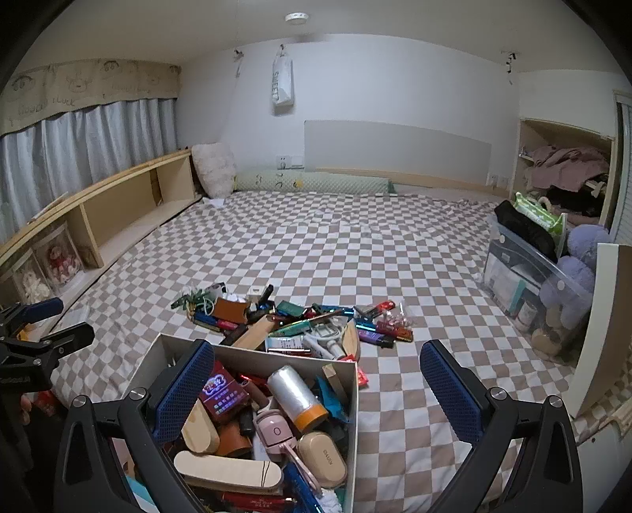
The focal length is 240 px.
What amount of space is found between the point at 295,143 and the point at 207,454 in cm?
145.4

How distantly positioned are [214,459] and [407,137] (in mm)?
1530

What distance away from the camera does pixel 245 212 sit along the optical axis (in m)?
1.069

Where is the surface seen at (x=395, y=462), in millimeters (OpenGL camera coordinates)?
(108, -269, -253)

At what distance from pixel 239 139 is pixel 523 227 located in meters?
1.490

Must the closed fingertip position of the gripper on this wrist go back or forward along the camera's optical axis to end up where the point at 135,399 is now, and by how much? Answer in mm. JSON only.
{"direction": "back", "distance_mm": 72}

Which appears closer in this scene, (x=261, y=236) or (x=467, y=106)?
(x=261, y=236)

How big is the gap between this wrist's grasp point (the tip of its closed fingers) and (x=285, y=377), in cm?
18.3

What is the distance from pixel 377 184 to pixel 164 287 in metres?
1.141

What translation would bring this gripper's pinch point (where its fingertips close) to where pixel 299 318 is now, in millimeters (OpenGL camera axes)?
(-40, -59, -359)

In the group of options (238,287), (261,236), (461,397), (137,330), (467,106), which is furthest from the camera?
(467,106)

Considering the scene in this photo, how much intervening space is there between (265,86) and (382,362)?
58.15 inches

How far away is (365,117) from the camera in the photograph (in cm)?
115.6

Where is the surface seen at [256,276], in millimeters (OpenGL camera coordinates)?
(-174, -12, -674)

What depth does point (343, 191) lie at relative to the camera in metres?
1.259

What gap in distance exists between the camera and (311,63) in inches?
39.09

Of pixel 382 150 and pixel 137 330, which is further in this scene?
pixel 382 150

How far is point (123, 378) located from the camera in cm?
33.2

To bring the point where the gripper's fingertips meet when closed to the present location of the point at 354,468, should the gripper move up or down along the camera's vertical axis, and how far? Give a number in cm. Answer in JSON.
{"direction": "down", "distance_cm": 15.7}

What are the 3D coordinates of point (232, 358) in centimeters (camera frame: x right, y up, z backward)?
(-12.4, -12.4, -31.8)

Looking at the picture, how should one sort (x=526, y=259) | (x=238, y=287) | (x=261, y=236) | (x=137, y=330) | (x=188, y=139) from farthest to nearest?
1. (x=188, y=139)
2. (x=261, y=236)
3. (x=238, y=287)
4. (x=137, y=330)
5. (x=526, y=259)

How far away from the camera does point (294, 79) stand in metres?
1.059

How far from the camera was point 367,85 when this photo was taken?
3.417 feet

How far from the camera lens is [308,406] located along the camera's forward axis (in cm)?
25.1

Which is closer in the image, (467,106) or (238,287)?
(238,287)

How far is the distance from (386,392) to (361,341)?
12.6cm

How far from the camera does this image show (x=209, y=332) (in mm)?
487
